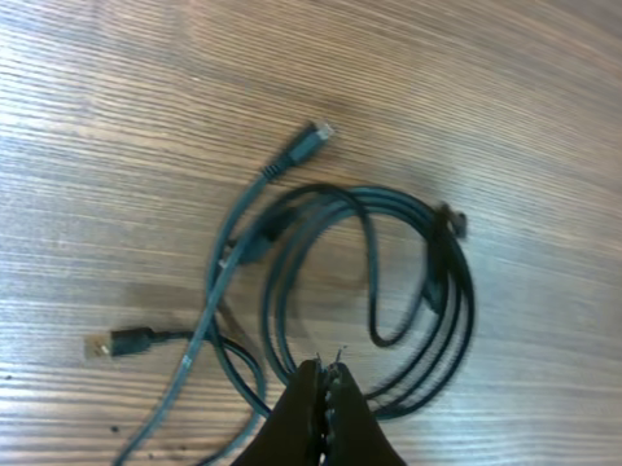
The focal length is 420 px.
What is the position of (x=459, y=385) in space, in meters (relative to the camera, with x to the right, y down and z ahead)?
(0.115, 0.118, 0.319)

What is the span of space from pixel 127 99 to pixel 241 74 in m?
0.06

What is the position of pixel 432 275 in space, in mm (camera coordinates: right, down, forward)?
(84, 29, 288)

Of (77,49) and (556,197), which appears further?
(556,197)

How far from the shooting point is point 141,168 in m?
0.22

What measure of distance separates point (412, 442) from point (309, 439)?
0.30m

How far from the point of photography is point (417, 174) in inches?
10.52

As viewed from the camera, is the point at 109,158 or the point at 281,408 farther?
the point at 109,158

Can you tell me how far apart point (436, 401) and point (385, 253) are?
132mm

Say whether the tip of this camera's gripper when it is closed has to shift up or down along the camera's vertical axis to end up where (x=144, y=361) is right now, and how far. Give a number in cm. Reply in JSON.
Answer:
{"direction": "down", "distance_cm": 4.2}

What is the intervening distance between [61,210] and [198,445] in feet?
0.55

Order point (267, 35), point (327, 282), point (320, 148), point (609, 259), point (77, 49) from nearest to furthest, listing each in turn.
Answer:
point (77, 49), point (267, 35), point (320, 148), point (327, 282), point (609, 259)

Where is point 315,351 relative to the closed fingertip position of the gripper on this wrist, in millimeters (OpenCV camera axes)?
(0, 45, 183)

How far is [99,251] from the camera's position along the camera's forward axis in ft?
0.75

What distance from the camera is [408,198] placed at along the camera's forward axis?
26.9 centimetres

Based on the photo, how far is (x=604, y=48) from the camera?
0.28 meters

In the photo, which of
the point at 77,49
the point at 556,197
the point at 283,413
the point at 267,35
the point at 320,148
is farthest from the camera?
the point at 556,197

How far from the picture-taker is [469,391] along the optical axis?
32.4cm

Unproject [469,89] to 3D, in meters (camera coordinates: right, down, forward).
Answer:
(0.101, -0.091, 0.263)

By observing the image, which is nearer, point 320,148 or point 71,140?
point 71,140

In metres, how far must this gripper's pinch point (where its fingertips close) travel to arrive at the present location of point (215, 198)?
0.16

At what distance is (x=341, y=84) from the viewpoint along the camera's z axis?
0.24 metres

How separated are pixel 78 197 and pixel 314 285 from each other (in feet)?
0.46

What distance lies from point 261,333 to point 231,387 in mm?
41

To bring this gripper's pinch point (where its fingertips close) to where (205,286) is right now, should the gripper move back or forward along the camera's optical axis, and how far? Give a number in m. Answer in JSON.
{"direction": "forward", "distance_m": 0.153}

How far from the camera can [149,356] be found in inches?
9.82

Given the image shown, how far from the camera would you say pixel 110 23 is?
0.21 meters
